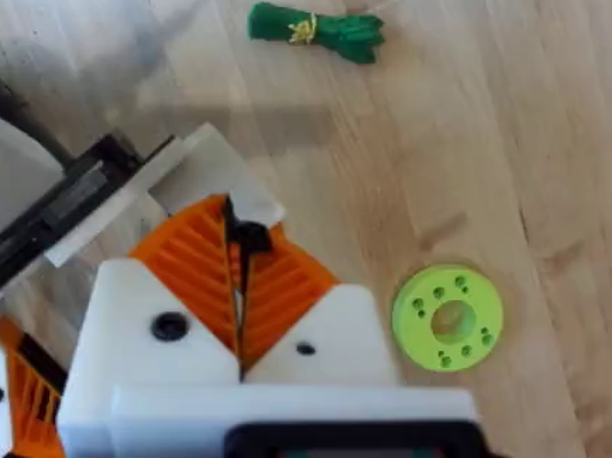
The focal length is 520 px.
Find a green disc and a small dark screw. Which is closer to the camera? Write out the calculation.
Green disc: pixel (447, 305), depth ≈ 42.7 cm
Small dark screw: pixel (169, 324), depth ≈ 12.4 cm
Comparison: 12.4 < 42.7
Closer to the camera: small dark screw
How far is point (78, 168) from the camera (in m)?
0.201
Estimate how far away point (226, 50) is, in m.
0.385
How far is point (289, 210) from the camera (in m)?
0.408
